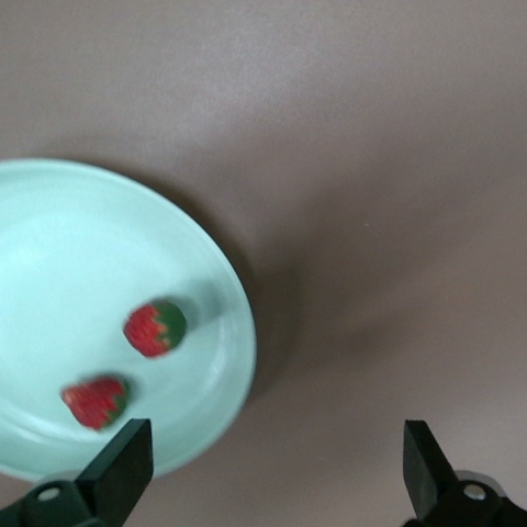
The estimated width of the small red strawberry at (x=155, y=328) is 0.031 m.
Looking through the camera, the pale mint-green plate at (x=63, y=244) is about 0.233 m away.
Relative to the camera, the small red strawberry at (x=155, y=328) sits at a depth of 0.228 m.
